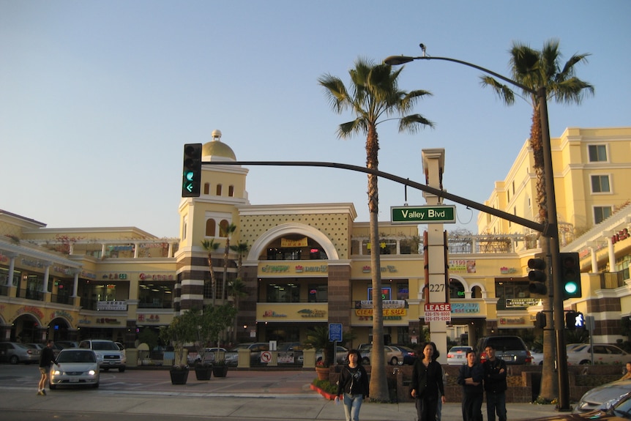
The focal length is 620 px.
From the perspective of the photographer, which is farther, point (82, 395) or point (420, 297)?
point (420, 297)

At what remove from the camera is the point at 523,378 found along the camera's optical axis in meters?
18.7

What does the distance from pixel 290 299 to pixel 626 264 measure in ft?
93.8

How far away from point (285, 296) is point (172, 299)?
1132cm

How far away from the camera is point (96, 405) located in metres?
17.1

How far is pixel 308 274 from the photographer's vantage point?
170ft

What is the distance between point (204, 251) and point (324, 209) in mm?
10949

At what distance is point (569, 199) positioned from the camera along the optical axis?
51.9 metres

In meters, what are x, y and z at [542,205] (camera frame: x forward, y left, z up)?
(21.41, -7.87, 0.18)

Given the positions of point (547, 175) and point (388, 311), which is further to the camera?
point (388, 311)

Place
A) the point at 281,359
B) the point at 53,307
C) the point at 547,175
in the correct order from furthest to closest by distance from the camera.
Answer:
the point at 53,307
the point at 281,359
the point at 547,175

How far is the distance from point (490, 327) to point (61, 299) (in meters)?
36.2

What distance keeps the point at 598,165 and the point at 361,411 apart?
42.7 metres

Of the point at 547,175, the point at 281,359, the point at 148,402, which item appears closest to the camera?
the point at 547,175

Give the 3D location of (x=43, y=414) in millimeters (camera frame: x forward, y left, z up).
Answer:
(15344, 6769, -5065)

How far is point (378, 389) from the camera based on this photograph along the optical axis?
18438 millimetres

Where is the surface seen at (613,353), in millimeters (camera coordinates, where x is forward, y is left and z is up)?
(28984, -14026, -6712)

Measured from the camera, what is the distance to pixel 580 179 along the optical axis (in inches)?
2024

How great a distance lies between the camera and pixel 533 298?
49.8 m

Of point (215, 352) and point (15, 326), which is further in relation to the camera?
point (15, 326)

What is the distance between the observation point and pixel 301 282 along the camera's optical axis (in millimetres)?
56281

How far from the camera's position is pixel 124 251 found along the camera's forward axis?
6144 cm

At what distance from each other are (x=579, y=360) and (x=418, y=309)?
23.3m
